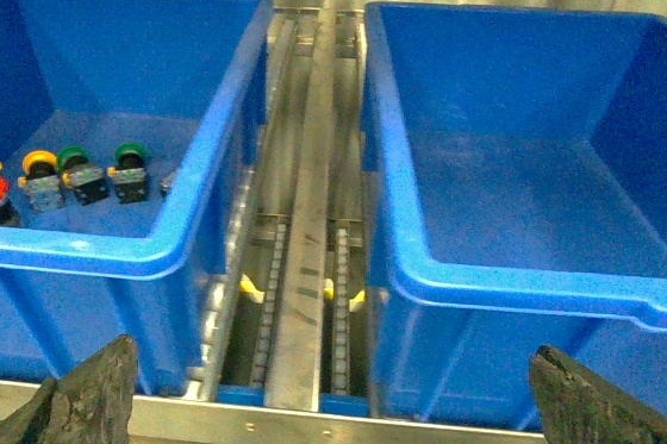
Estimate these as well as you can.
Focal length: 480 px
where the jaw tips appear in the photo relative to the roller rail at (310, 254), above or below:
Below.
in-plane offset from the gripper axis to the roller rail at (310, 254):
Right: 1.5cm, then down: 17.2cm.
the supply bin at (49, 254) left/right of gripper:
Left.
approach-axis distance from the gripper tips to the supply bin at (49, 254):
13.5cm.
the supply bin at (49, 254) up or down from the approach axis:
Down.
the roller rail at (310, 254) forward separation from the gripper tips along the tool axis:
33.4cm.
